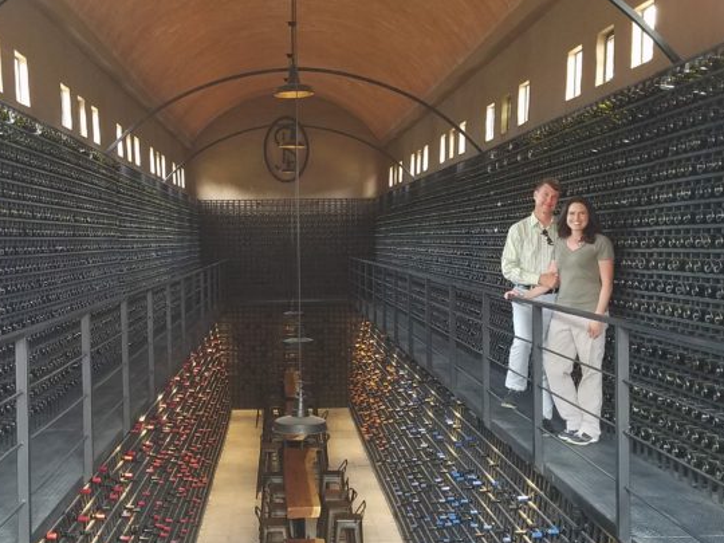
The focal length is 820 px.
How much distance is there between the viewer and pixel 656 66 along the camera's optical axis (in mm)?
5532

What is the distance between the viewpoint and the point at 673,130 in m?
4.69

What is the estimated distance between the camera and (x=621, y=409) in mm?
3458

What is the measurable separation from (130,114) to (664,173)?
9394mm

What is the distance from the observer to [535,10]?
309 inches

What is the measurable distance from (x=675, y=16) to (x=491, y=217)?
391 centimetres

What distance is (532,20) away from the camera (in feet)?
27.0

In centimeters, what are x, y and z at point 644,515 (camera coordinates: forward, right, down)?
(372, 124, 108)

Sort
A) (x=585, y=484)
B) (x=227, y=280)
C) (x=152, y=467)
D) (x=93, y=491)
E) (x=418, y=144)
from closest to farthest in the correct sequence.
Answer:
1. (x=585, y=484)
2. (x=93, y=491)
3. (x=152, y=467)
4. (x=418, y=144)
5. (x=227, y=280)

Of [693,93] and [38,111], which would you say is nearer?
[693,93]

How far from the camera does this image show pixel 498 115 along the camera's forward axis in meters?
9.81

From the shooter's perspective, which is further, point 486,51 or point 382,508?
point 382,508

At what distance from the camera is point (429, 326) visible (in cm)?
757

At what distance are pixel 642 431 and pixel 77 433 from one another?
3.58 m

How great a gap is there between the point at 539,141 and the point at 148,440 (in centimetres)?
435

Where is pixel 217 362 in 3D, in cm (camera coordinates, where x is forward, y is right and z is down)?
(1437, -257, 162)

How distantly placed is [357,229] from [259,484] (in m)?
8.88

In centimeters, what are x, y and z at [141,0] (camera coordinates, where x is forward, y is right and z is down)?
(961, -266, -326)

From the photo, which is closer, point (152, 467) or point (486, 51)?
point (152, 467)

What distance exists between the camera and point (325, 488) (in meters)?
10.3

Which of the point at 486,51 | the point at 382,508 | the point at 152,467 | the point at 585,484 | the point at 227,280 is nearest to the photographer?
the point at 585,484

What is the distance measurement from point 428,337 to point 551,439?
279 cm

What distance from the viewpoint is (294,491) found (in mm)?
8989
